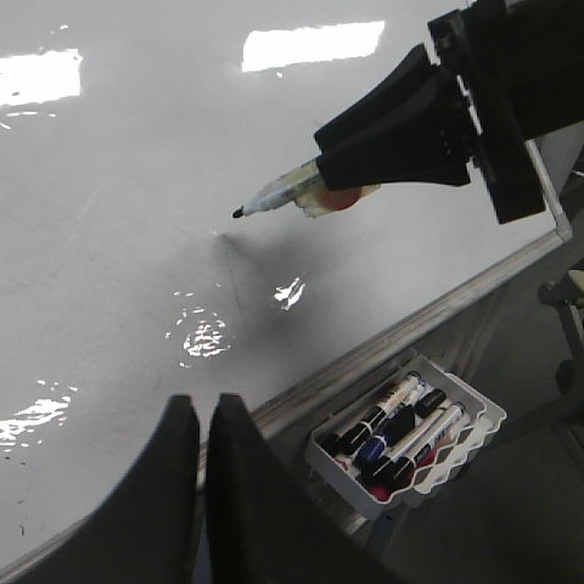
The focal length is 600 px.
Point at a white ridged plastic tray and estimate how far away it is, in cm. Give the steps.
Position in the image: (487, 414)
Endpoints: (365, 395), (448, 478)
Size in the image = sqrt((448 - 365)^2 + (478 - 395)^2) = 117 px
Actual size ≈ 11.5 cm
Depth = focal length * actual size / size in the image = 600 * 11.5 / 117 = 59.0 cm
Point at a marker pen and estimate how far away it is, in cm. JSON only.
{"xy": [389, 402], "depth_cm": 58.3}
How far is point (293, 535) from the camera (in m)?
0.070
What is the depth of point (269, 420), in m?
0.358
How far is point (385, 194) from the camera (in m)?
0.476
